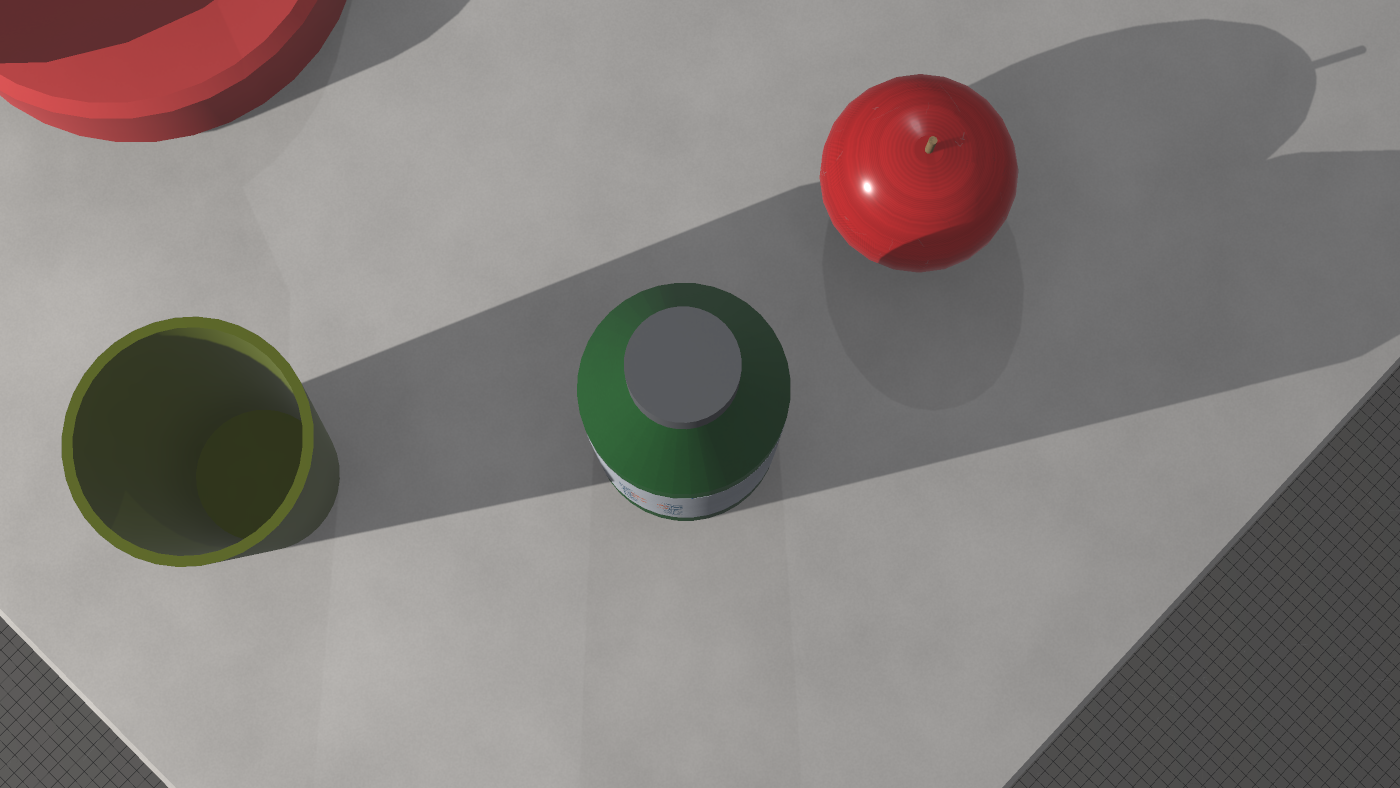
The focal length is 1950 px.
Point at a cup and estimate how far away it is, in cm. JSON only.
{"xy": [197, 446], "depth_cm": 61.6}
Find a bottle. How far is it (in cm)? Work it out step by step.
Location: (684, 399)
Edge pixels: (580, 365), (780, 434)
Apparent size = sqrt((780 - 580)^2 + (434 - 365)^2) = 212 px
Actual size: about 5.8 cm
Depth = focal length * actual size / apparent size = 1950 * 5.8 / 212 = 53.3 cm
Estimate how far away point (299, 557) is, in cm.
62.0
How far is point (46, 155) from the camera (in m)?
0.639
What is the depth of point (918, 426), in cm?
62.6
